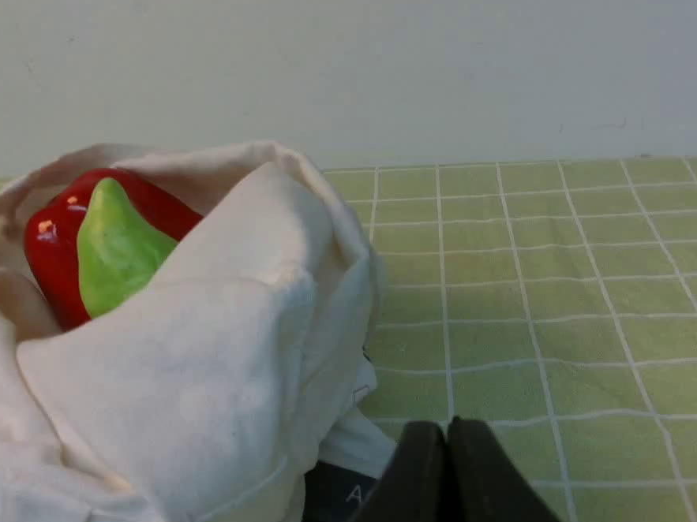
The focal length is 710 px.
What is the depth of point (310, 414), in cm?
23.7
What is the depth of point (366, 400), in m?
0.362
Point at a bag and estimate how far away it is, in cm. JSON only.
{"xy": [178, 369], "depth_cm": 20.3}
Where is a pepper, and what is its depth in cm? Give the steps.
Pixel: (53, 251)
Edge pixels: (41, 290), (161, 189)
Size in pixels = √((161 − 41)² + (290 − 189)²) = 157 px
Physical size ≈ 6.8 cm
Depth = focal length × physical size ÷ size in pixels = 710 × 6.8 ÷ 157 = 30.8 cm
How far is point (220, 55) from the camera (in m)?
0.533
